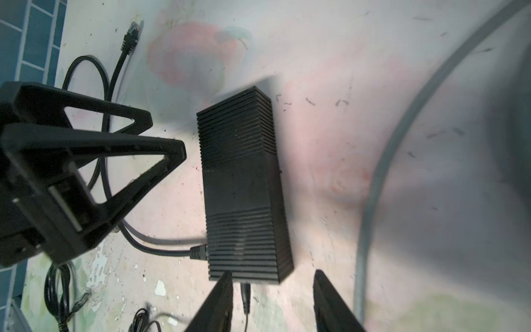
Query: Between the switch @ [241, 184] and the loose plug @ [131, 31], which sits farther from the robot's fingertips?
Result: the loose plug
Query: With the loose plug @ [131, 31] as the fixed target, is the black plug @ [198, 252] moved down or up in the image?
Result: up
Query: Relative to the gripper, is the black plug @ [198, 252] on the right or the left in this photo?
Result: left
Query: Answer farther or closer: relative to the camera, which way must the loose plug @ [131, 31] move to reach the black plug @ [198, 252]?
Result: closer
